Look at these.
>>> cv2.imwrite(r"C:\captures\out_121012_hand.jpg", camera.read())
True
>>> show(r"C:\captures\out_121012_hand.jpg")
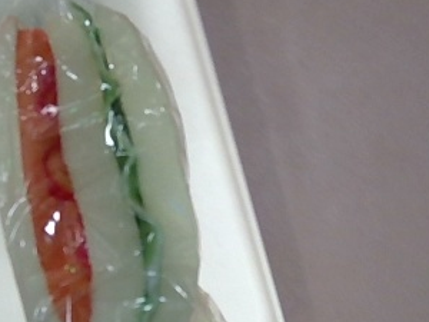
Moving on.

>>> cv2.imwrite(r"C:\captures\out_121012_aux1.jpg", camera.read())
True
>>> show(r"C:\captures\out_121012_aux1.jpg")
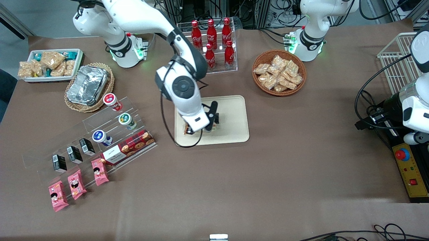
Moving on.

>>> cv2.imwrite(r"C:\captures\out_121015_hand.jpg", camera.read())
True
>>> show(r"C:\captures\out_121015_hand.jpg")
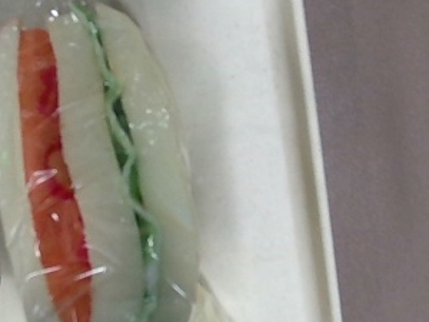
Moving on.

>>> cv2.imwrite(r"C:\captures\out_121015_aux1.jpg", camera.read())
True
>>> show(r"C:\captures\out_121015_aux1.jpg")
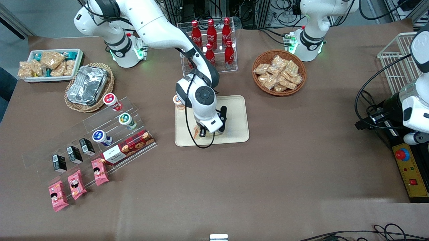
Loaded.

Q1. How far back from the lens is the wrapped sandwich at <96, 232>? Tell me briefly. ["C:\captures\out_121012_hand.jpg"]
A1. Maybe 120 mm.

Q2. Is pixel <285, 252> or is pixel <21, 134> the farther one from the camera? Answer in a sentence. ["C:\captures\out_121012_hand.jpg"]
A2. Pixel <285, 252> is further.

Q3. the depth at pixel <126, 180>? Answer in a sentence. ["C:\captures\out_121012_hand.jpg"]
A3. I'd estimate 125 mm.

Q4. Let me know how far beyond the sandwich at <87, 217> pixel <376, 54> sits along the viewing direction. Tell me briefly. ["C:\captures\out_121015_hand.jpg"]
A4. Around 69 mm deeper.

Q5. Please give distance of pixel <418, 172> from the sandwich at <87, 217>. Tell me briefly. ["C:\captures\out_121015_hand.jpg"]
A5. Estimated: 129 mm.

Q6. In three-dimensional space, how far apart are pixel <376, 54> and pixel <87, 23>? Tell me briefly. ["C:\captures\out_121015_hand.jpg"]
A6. Straight line: 100 mm.

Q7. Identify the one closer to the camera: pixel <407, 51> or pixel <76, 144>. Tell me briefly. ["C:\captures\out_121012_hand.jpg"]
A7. Pixel <76, 144>, I think.

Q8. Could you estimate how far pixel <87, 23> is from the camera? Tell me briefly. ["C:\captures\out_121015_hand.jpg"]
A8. Roughly 137 mm from the viewpoint.

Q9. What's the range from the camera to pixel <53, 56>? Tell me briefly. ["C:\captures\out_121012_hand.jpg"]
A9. 130 mm from the camera.

